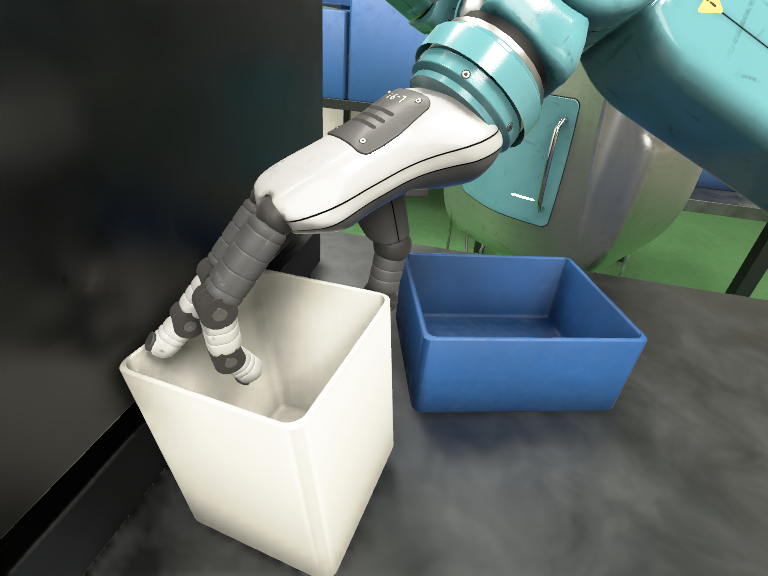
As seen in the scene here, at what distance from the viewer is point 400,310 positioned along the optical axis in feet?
1.380

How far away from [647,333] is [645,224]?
9.16 inches

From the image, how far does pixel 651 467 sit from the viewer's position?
0.320 metres

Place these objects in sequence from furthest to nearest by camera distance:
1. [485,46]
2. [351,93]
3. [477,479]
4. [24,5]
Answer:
[351,93], [477,479], [485,46], [24,5]

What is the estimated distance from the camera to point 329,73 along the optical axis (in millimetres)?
2192

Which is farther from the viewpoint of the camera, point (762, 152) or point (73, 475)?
point (73, 475)

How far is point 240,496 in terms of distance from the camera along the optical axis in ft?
0.690

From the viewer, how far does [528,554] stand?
10.20 inches

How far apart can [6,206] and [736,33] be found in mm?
289

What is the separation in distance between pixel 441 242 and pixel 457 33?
2525mm

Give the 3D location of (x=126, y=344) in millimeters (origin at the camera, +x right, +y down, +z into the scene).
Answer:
(-122, 27, 198)

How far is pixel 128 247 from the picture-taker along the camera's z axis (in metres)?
0.189

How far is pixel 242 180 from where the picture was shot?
0.905 ft

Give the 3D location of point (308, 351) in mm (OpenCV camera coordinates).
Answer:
(-52, 43, 285)

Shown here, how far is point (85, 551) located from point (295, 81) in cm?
33.6

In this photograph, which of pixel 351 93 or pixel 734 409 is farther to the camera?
pixel 351 93

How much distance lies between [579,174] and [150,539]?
2.055 ft

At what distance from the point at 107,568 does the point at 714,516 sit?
1.275ft

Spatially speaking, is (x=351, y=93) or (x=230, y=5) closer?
(x=230, y=5)

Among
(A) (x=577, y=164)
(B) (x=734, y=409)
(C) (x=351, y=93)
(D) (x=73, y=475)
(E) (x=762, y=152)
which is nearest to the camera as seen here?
(E) (x=762, y=152)

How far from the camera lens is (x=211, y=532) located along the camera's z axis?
25.6 cm

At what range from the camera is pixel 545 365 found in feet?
1.076

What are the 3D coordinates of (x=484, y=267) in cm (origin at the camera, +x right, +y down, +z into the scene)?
(10.4, -2.1, 43.4)
